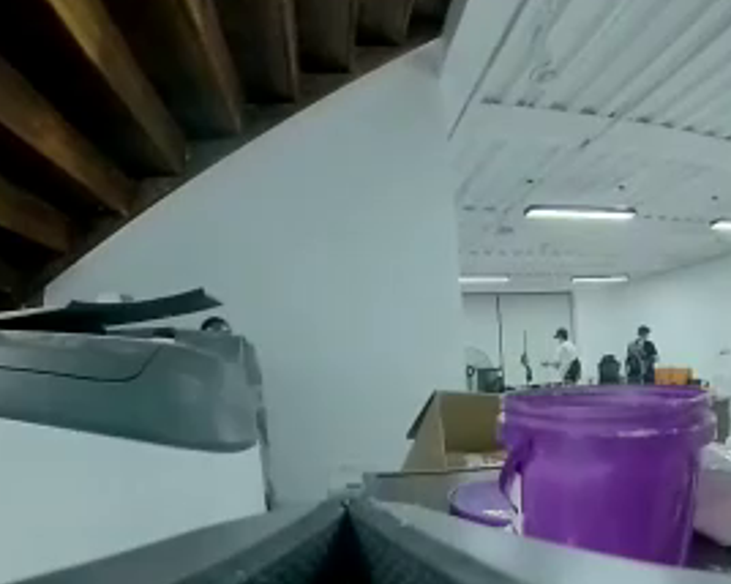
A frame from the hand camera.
Question: Find the distance between pixel (173, 448) and the camera. Tell me briefly.
Answer: Around 29.7 cm.

Question: What distance separates pixel (470, 99) from the camera? Answer in a sentence.
Answer: It's 209.2 cm away.

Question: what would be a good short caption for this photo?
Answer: a purple bucket in a white-walled workspace with people in the background.

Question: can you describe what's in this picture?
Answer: a purple bucket and an open cardboard box sit near the camera in a big white room, with a grey machine-like object on the left, dark wooden beams overhead and two people in the background.

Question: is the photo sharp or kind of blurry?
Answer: a bit soft and blurry

Question: Give the depth of pixel (385, 72) relative to the camera. Tell me briefly.
Answer: Estimated at 172.4 cm.

